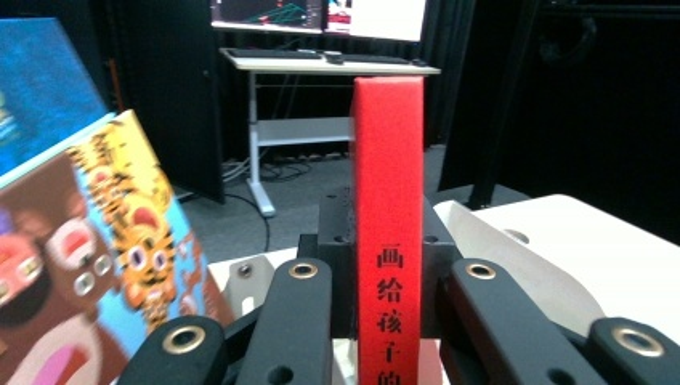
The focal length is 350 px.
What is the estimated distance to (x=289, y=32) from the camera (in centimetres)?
183.6

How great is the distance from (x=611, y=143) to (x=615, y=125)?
0.07 metres

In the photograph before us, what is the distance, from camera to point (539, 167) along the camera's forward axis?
1.63 m

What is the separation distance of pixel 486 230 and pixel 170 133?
1670mm

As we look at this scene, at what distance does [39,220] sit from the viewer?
9.1 cm

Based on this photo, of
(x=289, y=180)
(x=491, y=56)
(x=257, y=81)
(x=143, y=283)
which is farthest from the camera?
(x=289, y=180)

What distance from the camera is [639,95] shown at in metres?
1.25

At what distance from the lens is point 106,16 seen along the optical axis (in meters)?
1.48

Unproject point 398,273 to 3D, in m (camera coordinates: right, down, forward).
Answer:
(0.011, 0.015, 0.067)

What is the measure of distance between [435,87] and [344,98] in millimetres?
891

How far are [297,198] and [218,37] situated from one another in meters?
0.94

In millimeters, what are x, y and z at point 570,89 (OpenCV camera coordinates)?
(976, -440, 1465)

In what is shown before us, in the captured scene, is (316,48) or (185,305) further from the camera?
(316,48)

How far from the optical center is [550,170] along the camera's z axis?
1.58 meters

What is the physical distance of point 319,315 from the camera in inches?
2.33

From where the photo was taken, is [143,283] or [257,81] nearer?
[143,283]

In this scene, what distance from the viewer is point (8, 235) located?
8.2cm

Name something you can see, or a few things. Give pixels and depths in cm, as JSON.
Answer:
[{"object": "tiger-cover book", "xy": [121, 265], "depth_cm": 11.8}]
